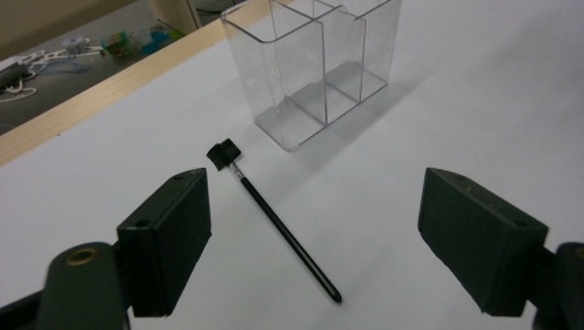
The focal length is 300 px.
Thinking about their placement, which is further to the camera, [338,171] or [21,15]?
[21,15]

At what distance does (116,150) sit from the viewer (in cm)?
28.5

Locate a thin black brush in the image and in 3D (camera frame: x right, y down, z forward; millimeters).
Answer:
[276, 220], at (-10, 39, 208)

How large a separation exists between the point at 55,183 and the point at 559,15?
0.508 m

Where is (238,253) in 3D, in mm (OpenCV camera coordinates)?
(-35, 60, 202)

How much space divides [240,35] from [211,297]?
0.167 m

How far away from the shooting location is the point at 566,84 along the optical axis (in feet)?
0.798

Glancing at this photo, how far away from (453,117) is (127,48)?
6.410 feet

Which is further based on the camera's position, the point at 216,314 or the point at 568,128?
the point at 568,128

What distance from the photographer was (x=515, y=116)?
233 millimetres

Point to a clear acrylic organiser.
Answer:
(317,68)

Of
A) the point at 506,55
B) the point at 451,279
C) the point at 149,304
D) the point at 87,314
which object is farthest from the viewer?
the point at 506,55

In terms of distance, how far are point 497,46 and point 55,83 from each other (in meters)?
2.132

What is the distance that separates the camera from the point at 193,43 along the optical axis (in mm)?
424

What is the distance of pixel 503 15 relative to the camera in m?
0.309

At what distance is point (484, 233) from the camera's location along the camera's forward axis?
0.064m

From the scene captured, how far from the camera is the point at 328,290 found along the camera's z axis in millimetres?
177

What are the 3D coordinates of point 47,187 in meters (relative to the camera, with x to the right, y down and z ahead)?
(-0.220, 0.021, 0.268)

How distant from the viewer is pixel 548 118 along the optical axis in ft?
0.744
